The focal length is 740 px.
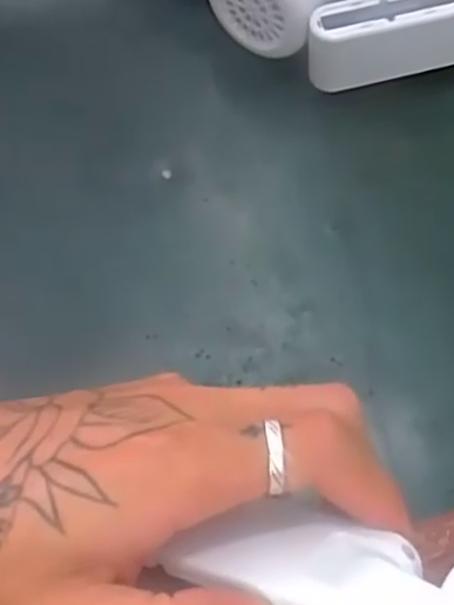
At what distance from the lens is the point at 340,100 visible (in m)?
0.374

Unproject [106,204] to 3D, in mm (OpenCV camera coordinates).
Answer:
(-54, -44, 347)

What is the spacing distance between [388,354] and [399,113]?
5.30 inches

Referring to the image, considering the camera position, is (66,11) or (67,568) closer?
(67,568)

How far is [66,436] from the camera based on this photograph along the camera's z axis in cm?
20.8

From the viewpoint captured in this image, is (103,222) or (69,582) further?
(103,222)

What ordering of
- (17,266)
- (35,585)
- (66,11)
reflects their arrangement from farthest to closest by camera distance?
(66,11)
(17,266)
(35,585)

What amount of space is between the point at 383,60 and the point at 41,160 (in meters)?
0.171

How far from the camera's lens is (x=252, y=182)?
0.346 meters

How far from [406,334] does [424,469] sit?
0.061 metres

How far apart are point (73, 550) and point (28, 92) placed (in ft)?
0.846

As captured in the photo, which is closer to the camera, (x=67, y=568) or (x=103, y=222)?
(x=67, y=568)

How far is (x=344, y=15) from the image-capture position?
343 mm

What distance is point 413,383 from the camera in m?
0.304

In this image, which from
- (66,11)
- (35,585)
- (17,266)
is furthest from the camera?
(66,11)

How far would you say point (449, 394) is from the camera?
0.985 ft

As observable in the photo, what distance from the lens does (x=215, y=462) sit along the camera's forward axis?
19.3 centimetres

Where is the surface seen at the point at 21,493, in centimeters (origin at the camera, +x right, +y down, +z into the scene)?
(-5.2, 5.0, 19.7)

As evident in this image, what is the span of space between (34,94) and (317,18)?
0.143m

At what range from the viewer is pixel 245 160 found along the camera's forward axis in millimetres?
352

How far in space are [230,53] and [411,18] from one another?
0.095 m

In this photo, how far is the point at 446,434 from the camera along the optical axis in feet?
0.954

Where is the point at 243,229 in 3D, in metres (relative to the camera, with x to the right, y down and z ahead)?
(0.009, -0.033, 0.336)
